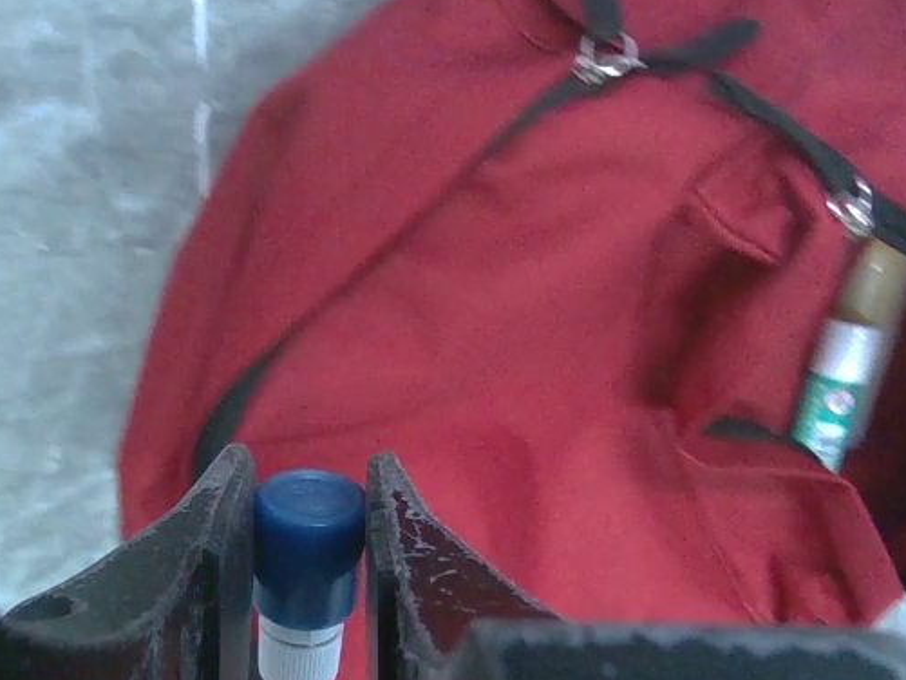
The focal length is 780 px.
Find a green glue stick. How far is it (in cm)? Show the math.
Location: (854, 344)
Endpoints: (807, 381), (861, 402)
Size in pixels = sqrt((861 - 807)^2 + (402 - 381)^2) = 58 px
Real size ≈ 2.1 cm
Distance from the camera = focal length * real size / size in pixels = 780 * 2.1 / 58 = 28.2 cm
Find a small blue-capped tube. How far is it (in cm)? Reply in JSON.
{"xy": [310, 501], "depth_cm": 13.0}
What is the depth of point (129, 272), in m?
0.242
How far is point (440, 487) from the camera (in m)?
0.258
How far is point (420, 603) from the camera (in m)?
0.077
